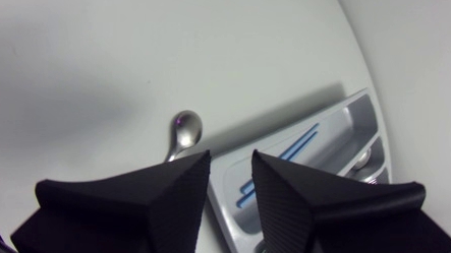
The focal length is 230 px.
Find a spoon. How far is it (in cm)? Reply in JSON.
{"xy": [187, 123], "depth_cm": 21.7}
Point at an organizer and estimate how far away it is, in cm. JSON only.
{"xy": [326, 142], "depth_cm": 34.9}
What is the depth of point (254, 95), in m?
0.282
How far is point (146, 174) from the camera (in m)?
0.068
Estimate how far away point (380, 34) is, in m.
0.552
